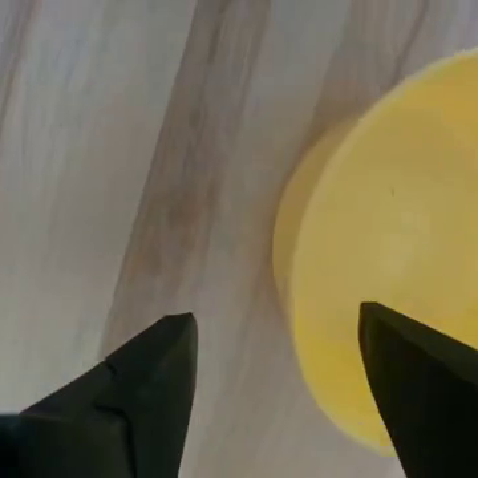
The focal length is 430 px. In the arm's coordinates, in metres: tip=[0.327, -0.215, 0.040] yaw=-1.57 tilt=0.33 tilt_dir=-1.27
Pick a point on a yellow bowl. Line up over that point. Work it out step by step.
Yellow bowl: at (470, 225)
Where the gripper would land: (225, 269)
Gap right in the image ≈ 0.096 m
Gap up in the image ≈ 0.011 m
Image right, in the arm's axes = (cos(yaw), sin(yaw)) = (cos(-1.57), sin(-1.57)) = (0.001, -1.000)
Image up, in the arm's axes = (-sin(yaw), cos(yaw)) = (1.000, 0.001)
Move = gap right × image right + gap up × image up = 0.096 × (0.001, -1.000) + 0.011 × (1.000, 0.001) = (0.011, -0.096) m
New position = tip + move = (0.327, -0.215) + (0.011, -0.096) = (0.338, -0.311) m
Length of the move = √(0.011² + (-0.096)²) = 0.097 m
Already lined up (within 0.02 m)? 0.097 ≥ 0.02, so no
